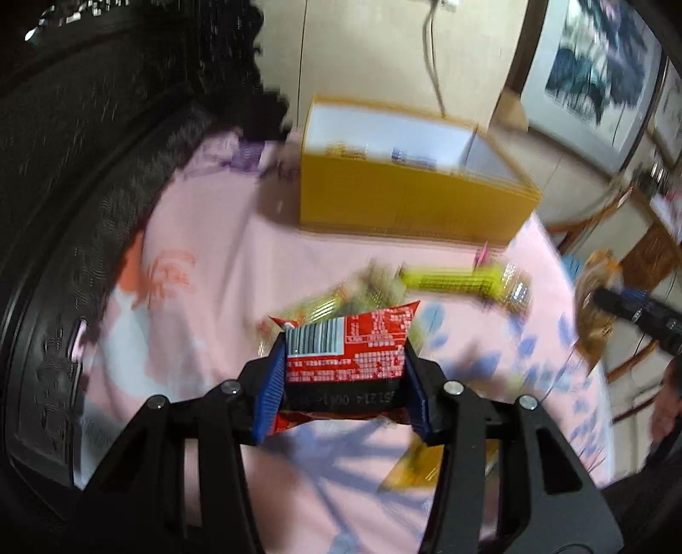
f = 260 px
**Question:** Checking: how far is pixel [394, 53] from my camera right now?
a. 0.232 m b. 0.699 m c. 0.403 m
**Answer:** c. 0.403 m

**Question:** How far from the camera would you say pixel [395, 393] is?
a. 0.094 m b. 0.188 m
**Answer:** a. 0.094 m

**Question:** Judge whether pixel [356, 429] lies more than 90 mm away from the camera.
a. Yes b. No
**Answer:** a. Yes

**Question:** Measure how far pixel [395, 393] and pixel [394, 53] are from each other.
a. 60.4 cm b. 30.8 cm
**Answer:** a. 60.4 cm

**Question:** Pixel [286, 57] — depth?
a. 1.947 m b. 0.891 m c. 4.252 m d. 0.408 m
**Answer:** d. 0.408 m

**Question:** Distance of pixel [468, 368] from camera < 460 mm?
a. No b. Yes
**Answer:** b. Yes

